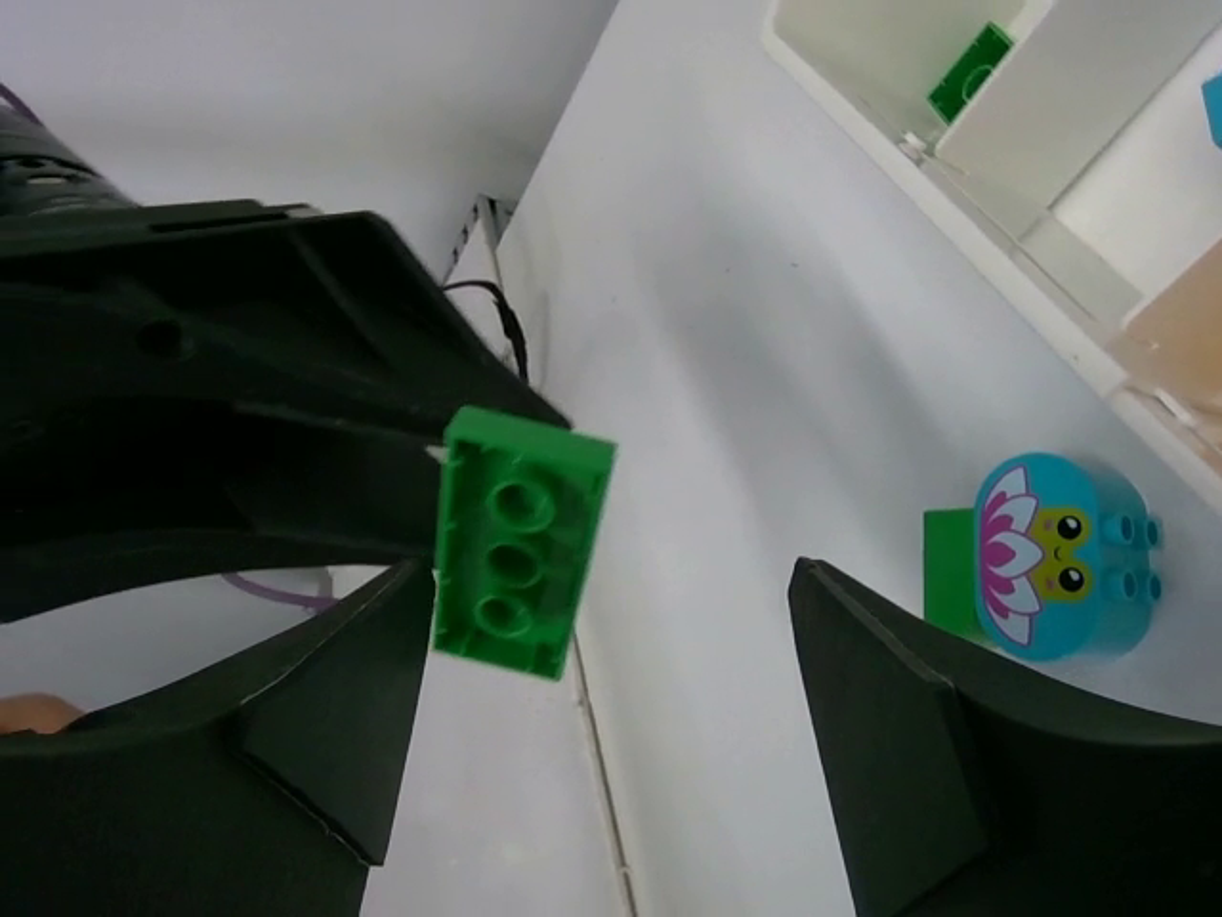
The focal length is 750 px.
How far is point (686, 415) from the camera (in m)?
0.439
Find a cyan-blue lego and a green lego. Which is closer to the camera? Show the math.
Cyan-blue lego: at (1066, 533), depth ≈ 21.8 cm
Green lego: at (524, 482), depth ≈ 14.5 cm
Depths: 14.5 < 21.8
Answer: green lego
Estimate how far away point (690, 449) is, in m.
0.432
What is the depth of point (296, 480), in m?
0.187
